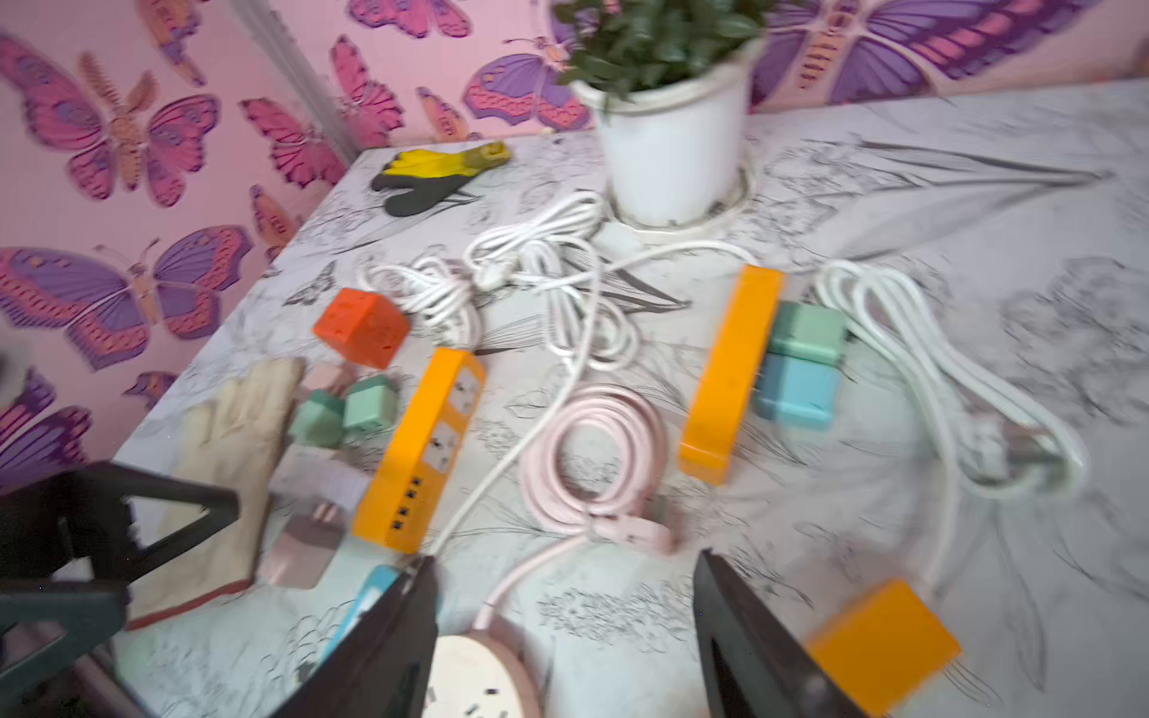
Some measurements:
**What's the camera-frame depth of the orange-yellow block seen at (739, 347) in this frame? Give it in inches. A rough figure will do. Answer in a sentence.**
In camera coordinates, the orange-yellow block seen at (739, 347) has a depth of 11 in.

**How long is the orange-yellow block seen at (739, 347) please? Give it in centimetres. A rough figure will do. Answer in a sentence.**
Measured end to end, the orange-yellow block seen at (739, 347) is approximately 16 cm.

